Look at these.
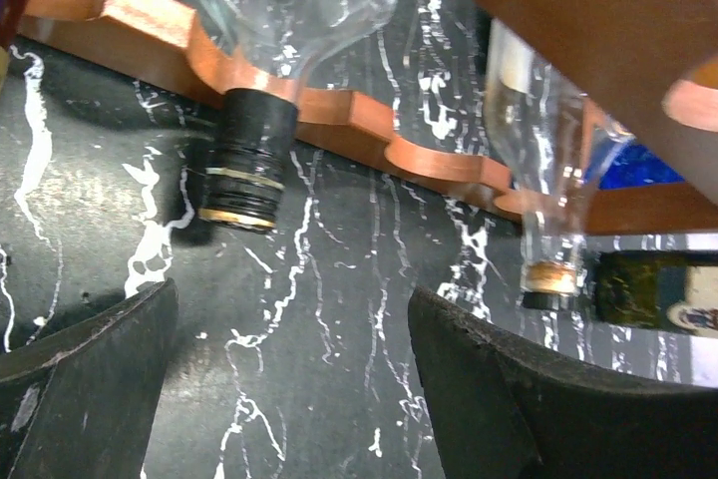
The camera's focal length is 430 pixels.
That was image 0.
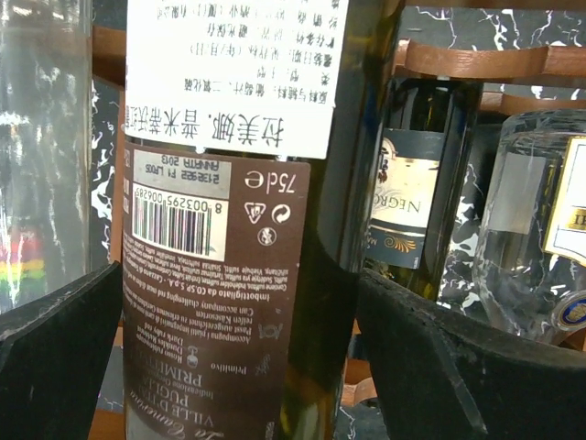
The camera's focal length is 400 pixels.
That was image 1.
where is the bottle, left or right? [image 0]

right

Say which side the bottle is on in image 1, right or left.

right

